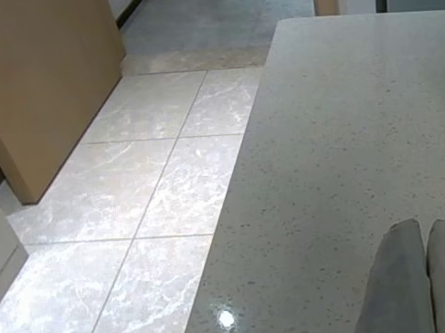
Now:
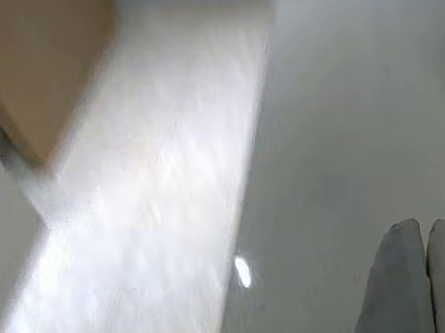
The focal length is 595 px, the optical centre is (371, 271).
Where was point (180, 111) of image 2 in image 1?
[176, 150]
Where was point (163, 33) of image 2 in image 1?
[165, 76]
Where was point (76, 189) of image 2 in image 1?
[62, 219]
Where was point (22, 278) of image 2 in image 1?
out of view
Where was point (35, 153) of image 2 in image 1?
[24, 181]
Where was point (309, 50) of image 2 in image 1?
[307, 68]
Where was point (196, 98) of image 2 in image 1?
[192, 138]
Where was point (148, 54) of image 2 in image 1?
[149, 94]
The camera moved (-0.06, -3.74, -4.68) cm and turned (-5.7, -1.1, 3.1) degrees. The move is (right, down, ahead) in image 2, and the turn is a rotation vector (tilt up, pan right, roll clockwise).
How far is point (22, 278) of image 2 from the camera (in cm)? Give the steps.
Match in image 1: out of view, so can't triangulate
Depth ≈ 182.0 cm
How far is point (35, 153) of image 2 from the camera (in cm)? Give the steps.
Match in image 1: (24, 181)
Lens distortion: small
Corrected for the turn = (24, 181) rotated by (5.7, 1.1, -3.1) degrees = (27, 140)
Disparity in y = 140 − 153 = -13 px
Pixels from centre = 140 − 271 = -131 px
Depth = (focal length × move down − pixels from centre × move ahead) / disparity = (595 × (-3.74) − (-131) × (-4.68)) / (-13) = (-2225.3 − 613.08) / (-13) = -2838.38 / (-13) = 218.3 cm
